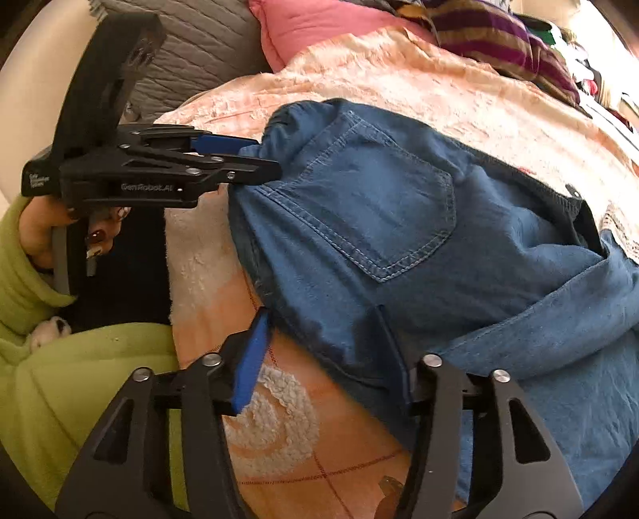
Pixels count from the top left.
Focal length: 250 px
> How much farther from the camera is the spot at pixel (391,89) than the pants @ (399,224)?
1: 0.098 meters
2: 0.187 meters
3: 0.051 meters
2
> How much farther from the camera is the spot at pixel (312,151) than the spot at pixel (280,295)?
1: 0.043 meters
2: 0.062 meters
1
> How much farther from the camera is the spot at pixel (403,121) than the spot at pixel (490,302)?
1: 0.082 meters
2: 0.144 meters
1
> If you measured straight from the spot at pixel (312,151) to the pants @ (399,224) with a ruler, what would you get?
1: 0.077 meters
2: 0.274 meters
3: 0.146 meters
1
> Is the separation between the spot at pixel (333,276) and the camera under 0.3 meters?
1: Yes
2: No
1
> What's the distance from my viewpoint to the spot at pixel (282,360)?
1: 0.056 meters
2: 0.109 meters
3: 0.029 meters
2
